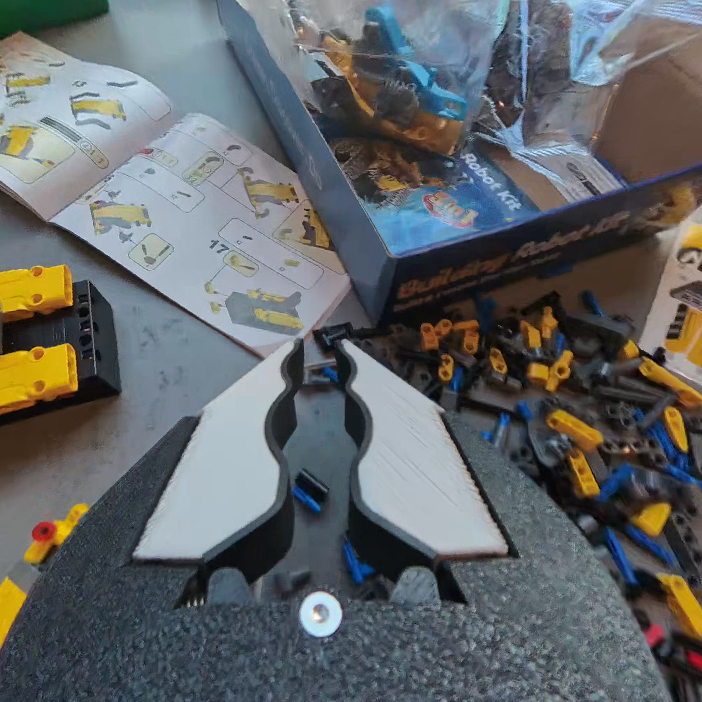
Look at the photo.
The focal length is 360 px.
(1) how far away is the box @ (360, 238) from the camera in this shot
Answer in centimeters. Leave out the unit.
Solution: 19.3
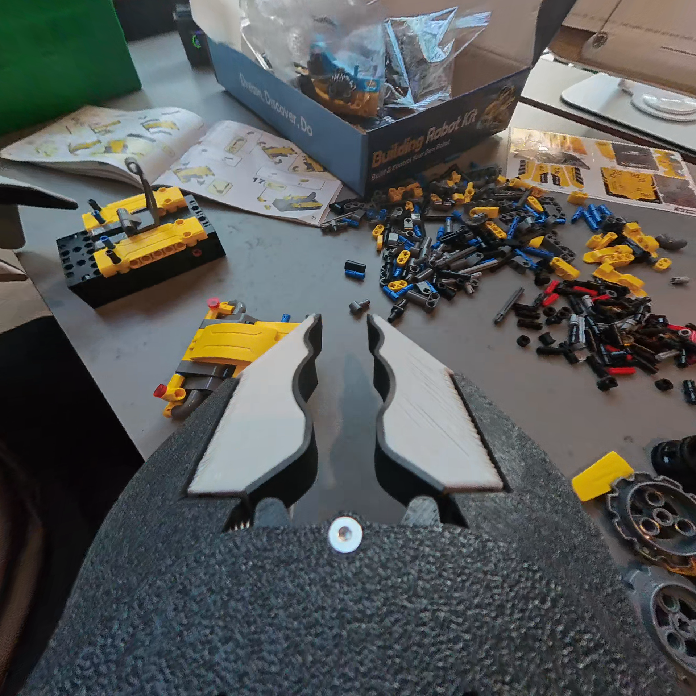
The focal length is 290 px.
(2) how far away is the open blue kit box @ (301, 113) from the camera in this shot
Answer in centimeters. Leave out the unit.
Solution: 29.2
